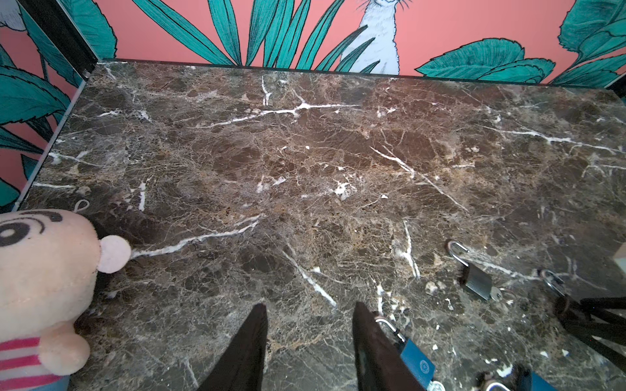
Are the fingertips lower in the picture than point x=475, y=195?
Yes.
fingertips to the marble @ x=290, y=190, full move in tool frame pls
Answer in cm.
2.0 centimeters to the left, 5.4 centimeters down, 21.6 centimeters forward.
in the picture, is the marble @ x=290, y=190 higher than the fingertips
Yes.
